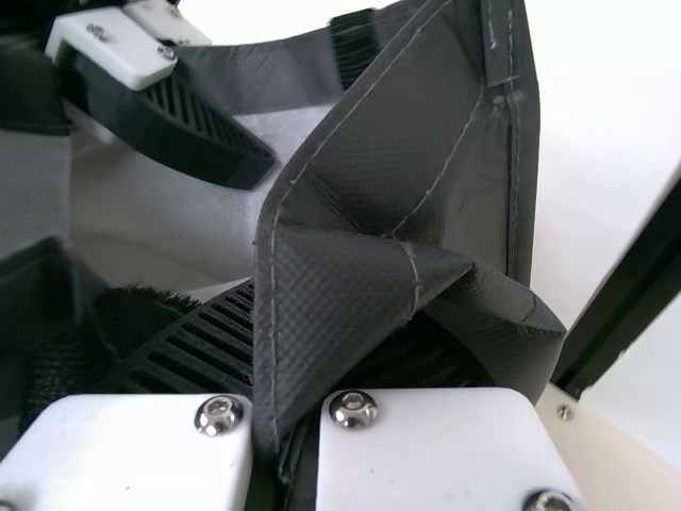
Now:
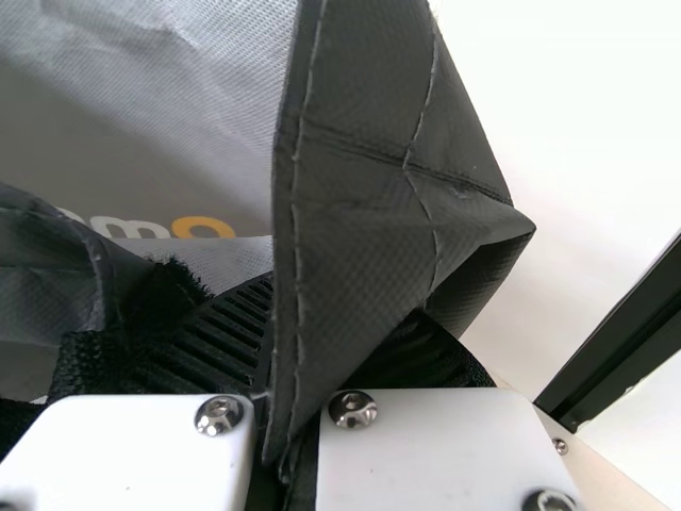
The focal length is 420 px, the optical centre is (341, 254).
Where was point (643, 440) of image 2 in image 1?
[638, 400]
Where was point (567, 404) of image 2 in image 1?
[570, 373]
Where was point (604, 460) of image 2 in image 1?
[606, 423]
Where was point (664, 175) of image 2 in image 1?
[633, 163]
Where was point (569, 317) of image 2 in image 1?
[565, 293]
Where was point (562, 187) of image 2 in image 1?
[550, 178]
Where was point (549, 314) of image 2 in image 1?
[548, 292]
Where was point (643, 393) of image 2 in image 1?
[634, 356]
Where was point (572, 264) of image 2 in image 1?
[564, 245]
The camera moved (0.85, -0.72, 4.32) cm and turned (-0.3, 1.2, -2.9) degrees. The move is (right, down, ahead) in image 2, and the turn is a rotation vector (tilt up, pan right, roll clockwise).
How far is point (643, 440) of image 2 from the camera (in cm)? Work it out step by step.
Match in image 1: (638, 400)
Lens distortion: small
With the camera's turn undone = (638, 400) rotated by (0.3, -1.2, 2.9) degrees = (617, 410)
Disparity in y = 410 - 440 = -30 px
Pixels from centre = 410 - 254 = 156 px
Depth = (focal length * move down - pixels from centre * move ahead) / disparity = (420 * (-0.72) - 156 * 4.32) / (-30) = (-302.4 - 673.92) / (-30) = -976.32 / (-30) = 32.5 cm
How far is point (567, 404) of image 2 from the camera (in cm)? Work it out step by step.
Match in image 1: (570, 373)
Lens distortion: small
With the camera's turn undone = (570, 373) rotated by (0.3, -1.2, 2.9) degrees = (552, 380)
Disparity in y = 380 - 404 = -24 px
Pixels from centre = 380 - 254 = 126 px
Depth = (focal length * move down - pixels from centre * move ahead) / disparity = (420 * (-0.72) - 126 * 4.32) / (-24) = (-302.4 - 544.32) / (-24) = -846.72 / (-24) = 35.3 cm
